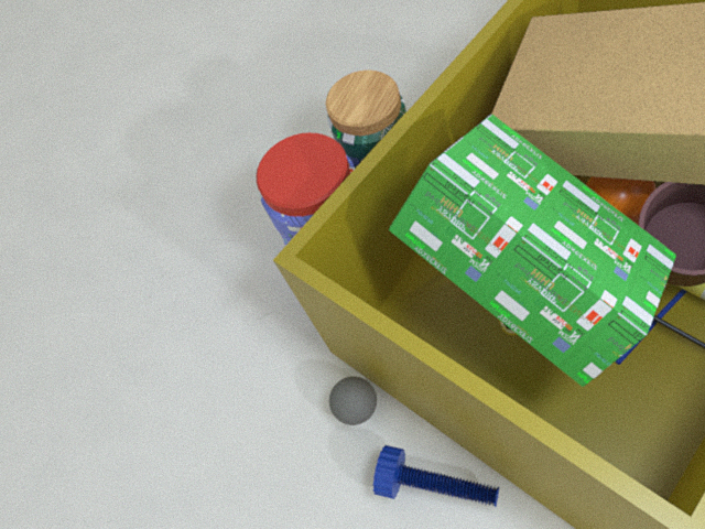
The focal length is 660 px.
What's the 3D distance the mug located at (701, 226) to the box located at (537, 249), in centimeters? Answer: 21.3
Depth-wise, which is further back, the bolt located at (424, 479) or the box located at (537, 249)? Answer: bolt
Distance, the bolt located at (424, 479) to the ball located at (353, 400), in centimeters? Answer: 8.2
